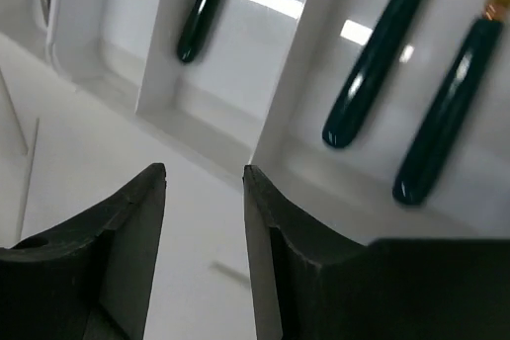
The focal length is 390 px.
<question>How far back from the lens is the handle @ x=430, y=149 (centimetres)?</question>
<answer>15.4 centimetres.</answer>
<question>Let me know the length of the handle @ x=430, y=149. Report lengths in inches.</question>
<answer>3.1 inches.</answer>
